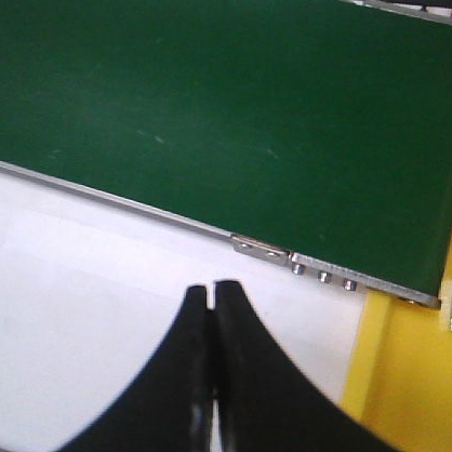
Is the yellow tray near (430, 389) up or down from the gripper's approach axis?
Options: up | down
down
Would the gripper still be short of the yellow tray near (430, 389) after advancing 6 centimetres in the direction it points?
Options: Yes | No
Yes
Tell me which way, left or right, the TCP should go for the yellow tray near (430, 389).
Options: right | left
right
